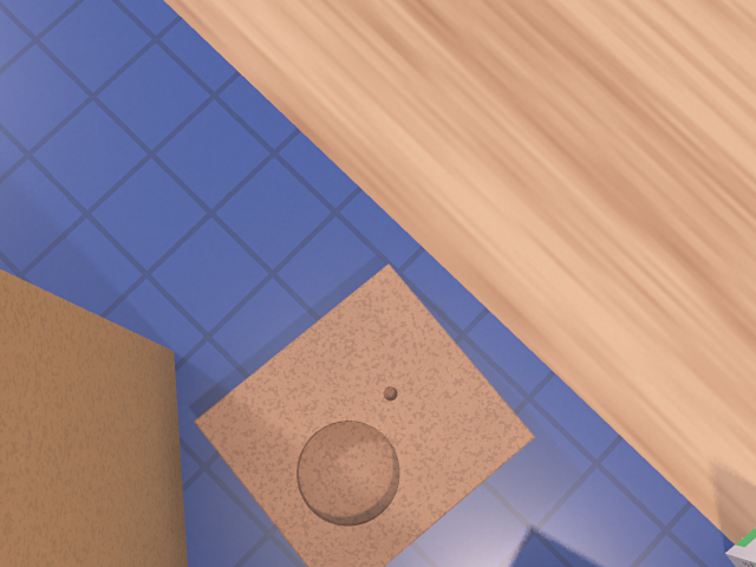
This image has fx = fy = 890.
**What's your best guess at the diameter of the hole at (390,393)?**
Around 0.005 m.

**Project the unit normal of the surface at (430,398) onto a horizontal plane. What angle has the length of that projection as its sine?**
Around 0 deg.

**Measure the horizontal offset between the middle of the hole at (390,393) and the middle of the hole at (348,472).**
Around 0.028 m.

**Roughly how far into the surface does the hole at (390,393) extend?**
Around 0.004 m.

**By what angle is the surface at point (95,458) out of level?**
Around 90 deg.

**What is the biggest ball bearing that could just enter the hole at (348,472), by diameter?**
Around 0.033 m.

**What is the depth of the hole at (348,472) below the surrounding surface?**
Around 0.009 m.

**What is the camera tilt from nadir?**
Around 10 deg.

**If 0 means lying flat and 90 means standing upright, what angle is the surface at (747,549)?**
Around 90 deg.

